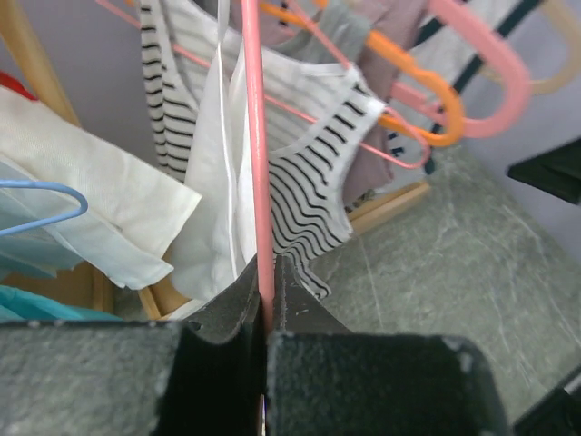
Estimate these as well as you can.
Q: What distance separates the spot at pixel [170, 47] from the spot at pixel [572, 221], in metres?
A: The distance is about 0.817 metres.
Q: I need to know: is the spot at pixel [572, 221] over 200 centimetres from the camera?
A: No
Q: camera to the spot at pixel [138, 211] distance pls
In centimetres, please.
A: 30.7 centimetres, roughly.
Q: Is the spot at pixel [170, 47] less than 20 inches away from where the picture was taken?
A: Yes
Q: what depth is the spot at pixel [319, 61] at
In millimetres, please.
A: Maybe 313 millimetres.
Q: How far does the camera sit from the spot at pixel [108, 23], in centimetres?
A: About 47.9 centimetres from the camera.
